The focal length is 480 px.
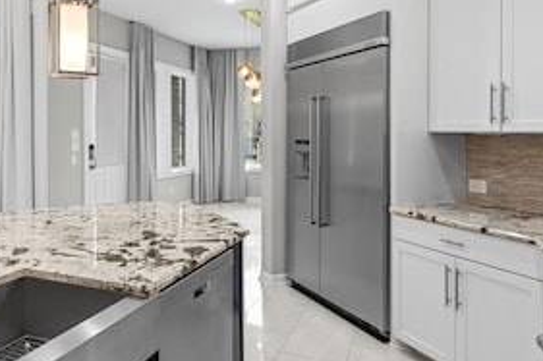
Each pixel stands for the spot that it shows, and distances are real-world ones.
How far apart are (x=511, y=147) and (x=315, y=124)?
1.23 meters

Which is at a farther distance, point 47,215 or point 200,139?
point 200,139

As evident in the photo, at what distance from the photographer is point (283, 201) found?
4071mm

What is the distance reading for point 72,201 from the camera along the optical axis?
543 centimetres

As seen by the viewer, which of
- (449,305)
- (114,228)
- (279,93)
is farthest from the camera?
(279,93)

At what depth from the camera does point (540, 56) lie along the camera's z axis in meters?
2.45

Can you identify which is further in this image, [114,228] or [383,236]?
[383,236]

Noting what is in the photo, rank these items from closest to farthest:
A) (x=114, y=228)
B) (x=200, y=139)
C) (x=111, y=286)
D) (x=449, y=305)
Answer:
(x=111, y=286)
(x=114, y=228)
(x=449, y=305)
(x=200, y=139)

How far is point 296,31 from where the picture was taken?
12.6 feet

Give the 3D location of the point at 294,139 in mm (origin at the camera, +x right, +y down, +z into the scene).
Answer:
(156, -339, 3857)

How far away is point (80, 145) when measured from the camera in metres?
5.46

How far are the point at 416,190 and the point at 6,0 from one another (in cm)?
423

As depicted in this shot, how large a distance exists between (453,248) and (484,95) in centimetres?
84

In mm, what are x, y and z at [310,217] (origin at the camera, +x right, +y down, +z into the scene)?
(261, 258, 3703)

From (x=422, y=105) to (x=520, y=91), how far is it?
593mm

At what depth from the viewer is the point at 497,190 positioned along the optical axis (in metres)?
3.03

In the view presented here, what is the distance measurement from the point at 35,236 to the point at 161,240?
0.50 metres

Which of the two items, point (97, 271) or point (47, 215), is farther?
point (47, 215)

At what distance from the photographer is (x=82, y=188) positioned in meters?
5.56

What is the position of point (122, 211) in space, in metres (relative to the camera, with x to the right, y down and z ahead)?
(-0.78, 0.15, 2.44)

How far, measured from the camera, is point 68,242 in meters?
1.74

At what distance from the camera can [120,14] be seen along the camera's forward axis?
6.02 m

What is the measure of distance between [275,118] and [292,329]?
1647mm
